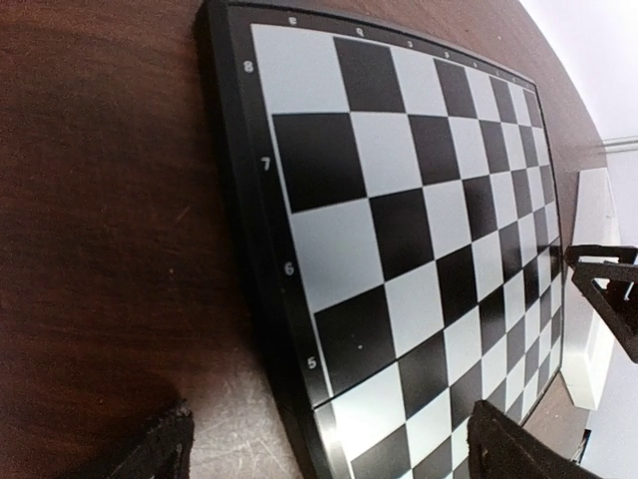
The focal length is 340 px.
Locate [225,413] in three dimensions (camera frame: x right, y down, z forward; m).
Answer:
(-0.035, 0.057, 0.103)

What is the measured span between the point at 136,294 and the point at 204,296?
22mm

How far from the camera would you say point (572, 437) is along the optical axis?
448 millimetres

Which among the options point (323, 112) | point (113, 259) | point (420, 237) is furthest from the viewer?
point (420, 237)

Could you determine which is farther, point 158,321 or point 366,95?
point 366,95

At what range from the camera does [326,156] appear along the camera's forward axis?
108 mm

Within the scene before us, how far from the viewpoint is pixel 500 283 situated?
0.178 meters

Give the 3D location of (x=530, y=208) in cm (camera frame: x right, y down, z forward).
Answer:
(14.3, -2.9, 20.7)

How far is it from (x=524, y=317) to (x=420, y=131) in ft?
0.501

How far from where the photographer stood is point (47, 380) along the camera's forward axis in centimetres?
7.0

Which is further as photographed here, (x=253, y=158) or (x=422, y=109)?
(x=422, y=109)

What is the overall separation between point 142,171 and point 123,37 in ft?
0.156

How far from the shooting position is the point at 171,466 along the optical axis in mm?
78

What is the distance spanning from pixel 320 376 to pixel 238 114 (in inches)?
3.41

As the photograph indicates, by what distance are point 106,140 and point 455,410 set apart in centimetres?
19.0

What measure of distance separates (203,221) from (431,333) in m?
0.103

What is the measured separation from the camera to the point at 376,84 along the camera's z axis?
12.1 centimetres

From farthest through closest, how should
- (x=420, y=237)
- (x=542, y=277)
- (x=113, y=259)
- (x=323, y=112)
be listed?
(x=542, y=277) → (x=420, y=237) → (x=323, y=112) → (x=113, y=259)

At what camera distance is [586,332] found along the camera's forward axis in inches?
11.02

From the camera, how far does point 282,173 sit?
99 millimetres

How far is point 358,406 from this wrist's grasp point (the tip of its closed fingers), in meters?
0.026

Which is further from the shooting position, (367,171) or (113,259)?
(367,171)

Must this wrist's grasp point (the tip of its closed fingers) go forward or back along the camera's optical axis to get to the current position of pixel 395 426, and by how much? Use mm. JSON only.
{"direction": "forward", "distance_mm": 34}

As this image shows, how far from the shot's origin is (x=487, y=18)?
22.6 cm

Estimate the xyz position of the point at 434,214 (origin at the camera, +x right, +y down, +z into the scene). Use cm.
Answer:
(4.6, -1.5, 13.9)

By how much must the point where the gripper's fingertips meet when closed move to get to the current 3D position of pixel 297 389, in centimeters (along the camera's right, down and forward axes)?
(-1.1, -0.7, 1.0)

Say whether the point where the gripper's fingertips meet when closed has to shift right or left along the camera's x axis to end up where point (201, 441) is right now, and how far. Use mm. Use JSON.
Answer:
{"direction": "left", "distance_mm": 45}
